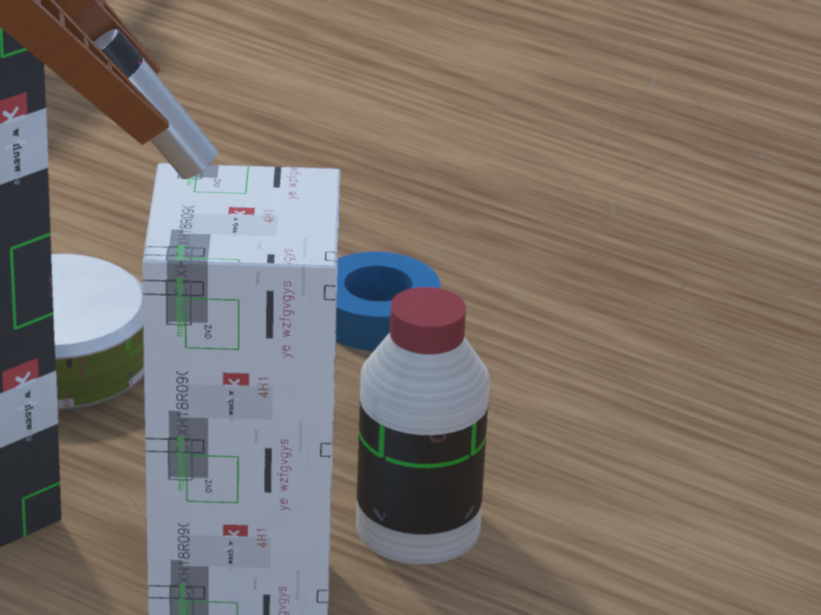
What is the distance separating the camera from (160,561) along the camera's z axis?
40.52 inches

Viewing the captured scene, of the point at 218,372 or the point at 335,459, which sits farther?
the point at 335,459

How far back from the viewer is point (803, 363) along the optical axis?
1.262m

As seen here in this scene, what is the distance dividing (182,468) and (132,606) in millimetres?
108

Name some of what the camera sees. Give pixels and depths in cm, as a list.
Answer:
- box [240,389]: 98.8 cm
- battery [181,129]: 83.7 cm

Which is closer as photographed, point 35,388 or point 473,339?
point 35,388

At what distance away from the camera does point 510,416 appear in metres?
1.216

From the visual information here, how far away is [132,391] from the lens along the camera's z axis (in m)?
1.222

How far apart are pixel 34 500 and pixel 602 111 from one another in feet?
1.535

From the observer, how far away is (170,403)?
99.1 cm

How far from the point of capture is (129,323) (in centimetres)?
120.6

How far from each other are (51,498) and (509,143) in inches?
15.70

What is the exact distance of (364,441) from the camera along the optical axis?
1107mm

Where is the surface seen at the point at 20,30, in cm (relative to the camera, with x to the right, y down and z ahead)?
(-11.2, -8.0, 78.4)

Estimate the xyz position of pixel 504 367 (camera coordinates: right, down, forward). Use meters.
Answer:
(0.043, 0.028, 1.249)

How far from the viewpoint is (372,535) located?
1.125 meters

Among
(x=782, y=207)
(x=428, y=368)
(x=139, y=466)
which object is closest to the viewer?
(x=428, y=368)

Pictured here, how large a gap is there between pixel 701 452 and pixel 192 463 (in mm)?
283
